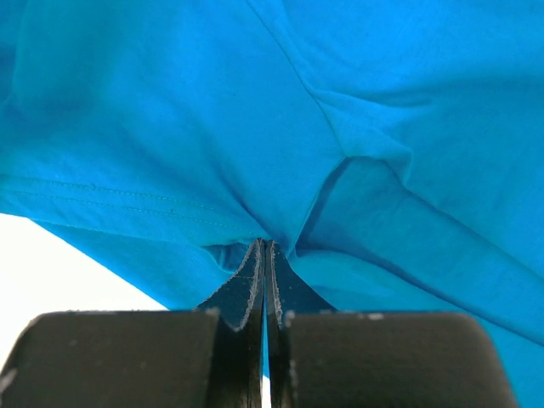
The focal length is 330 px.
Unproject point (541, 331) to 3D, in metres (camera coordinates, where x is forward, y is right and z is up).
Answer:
(0.167, 0.138, -0.064)

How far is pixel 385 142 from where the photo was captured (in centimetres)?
16.2

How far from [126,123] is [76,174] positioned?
0.036 metres

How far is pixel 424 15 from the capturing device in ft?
0.544

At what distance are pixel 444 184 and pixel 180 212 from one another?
0.130 m

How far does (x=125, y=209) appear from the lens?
0.151 meters

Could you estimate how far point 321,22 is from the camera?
0.167 metres

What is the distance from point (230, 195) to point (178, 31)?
0.296ft

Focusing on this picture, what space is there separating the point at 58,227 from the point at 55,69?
3.28 inches

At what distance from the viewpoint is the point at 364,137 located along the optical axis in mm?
163

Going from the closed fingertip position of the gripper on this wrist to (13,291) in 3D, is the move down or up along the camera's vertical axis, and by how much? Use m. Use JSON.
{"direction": "down", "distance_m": 0.029}

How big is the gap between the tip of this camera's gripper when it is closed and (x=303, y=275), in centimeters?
3.0

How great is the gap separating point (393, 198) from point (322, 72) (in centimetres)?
7.3

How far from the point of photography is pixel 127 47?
0.171m

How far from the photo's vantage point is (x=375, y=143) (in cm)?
16.3

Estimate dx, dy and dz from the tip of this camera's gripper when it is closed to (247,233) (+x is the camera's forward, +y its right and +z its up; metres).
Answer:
(0.005, -0.009, 0.008)

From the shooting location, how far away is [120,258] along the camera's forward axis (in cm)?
18.0

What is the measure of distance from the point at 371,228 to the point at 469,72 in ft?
0.303

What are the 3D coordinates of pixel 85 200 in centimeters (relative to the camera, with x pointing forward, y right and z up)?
(15.1, -8.5, 0.2)

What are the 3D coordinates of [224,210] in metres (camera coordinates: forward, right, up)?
(0.158, -0.022, -0.003)

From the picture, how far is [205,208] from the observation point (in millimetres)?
153

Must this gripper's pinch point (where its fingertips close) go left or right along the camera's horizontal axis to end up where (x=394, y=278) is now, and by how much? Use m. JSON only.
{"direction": "right", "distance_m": 0.065}
